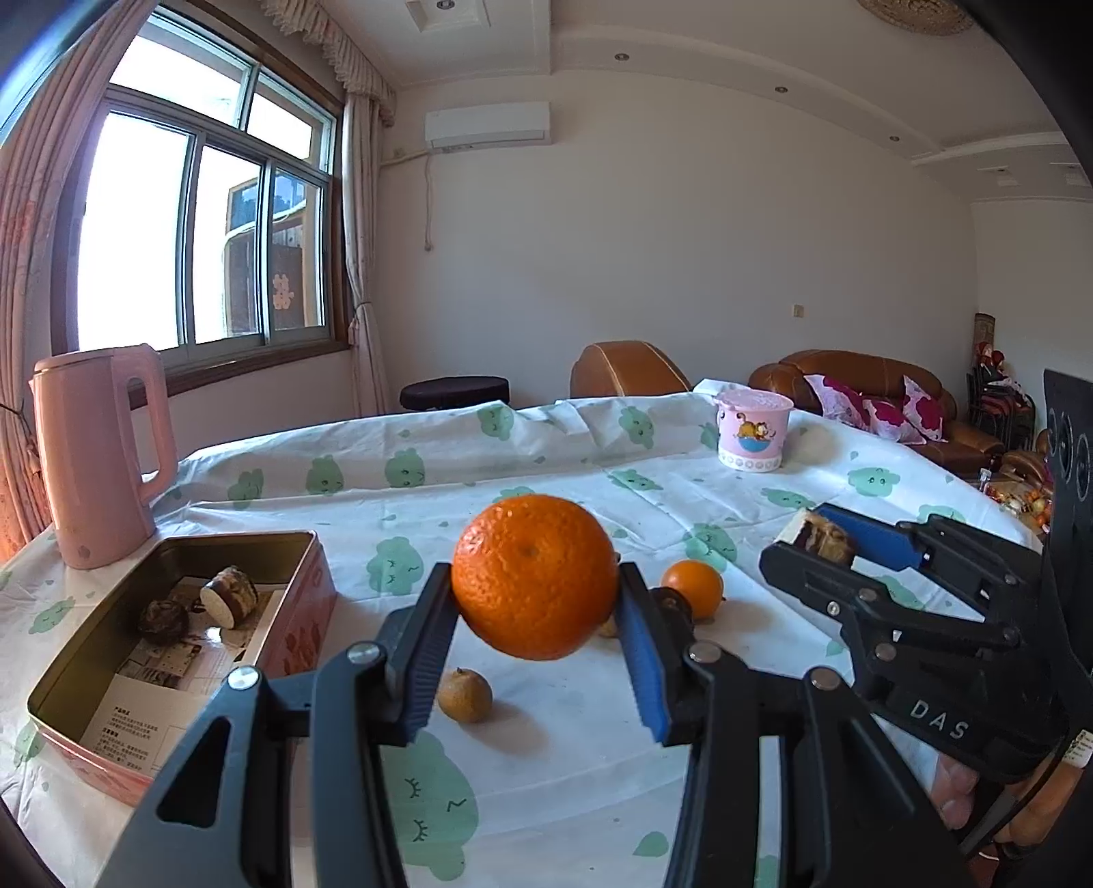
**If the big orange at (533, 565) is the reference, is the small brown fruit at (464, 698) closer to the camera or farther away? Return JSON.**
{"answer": "farther"}

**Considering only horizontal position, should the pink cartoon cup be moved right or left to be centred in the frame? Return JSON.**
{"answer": "left"}

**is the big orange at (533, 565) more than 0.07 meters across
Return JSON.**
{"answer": false}

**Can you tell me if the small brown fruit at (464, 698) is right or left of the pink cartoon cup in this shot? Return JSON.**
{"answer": "left"}

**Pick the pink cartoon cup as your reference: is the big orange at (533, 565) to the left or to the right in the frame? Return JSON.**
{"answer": "left"}

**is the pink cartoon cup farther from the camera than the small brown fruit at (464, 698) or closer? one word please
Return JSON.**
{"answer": "farther"}

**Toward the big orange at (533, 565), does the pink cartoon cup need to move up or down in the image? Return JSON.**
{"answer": "down"}

